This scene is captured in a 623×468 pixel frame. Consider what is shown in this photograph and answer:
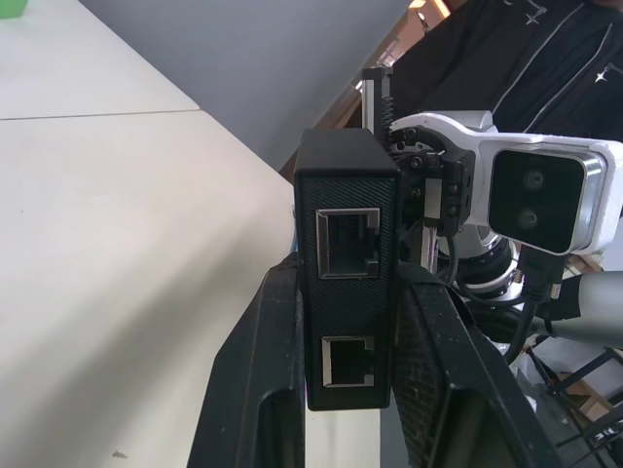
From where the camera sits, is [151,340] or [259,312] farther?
[151,340]

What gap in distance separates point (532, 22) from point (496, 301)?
2.795 feet

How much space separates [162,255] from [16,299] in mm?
108

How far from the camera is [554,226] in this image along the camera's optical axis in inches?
5.51

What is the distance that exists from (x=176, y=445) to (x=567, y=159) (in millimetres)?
225

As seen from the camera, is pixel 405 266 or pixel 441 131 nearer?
pixel 405 266

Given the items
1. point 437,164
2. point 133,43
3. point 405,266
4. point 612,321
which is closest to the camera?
point 405,266

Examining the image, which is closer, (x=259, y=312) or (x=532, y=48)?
(x=259, y=312)

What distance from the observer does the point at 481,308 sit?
0.298 metres

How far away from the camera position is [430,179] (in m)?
0.151

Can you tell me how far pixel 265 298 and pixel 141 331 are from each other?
199 mm

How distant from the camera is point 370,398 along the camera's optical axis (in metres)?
0.089

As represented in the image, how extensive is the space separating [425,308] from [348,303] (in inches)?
0.69

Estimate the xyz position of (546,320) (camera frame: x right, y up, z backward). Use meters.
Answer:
(0.199, -0.072, -0.321)

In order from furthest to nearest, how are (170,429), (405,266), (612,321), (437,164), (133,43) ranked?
(133,43) → (612,321) → (170,429) → (437,164) → (405,266)

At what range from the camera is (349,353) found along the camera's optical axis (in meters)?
0.086

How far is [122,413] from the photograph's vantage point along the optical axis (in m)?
0.197

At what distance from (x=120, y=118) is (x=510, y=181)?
0.397 metres

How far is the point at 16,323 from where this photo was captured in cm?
19.4

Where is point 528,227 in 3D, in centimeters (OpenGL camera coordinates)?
(8.4, 0.3, -14.8)

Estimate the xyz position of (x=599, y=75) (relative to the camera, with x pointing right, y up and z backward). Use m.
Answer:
(0.609, 0.339, -0.802)

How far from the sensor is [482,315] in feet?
0.984

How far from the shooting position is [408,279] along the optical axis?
0.263 feet
